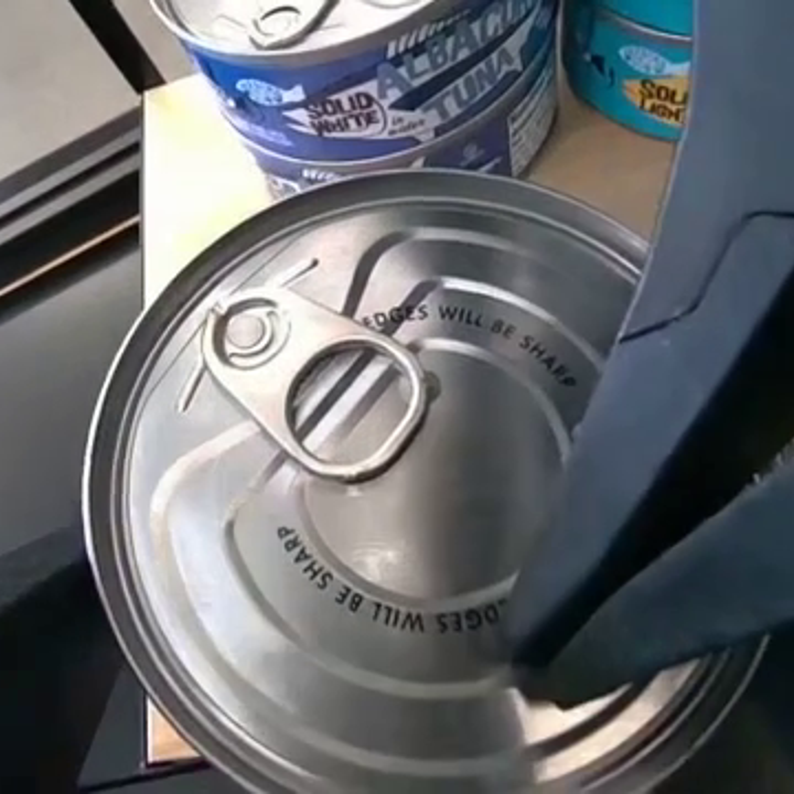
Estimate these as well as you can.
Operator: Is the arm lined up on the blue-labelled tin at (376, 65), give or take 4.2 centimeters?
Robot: no
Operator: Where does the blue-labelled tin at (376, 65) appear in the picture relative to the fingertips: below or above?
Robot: above
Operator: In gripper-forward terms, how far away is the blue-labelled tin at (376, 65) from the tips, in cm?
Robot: 6.4 centimeters
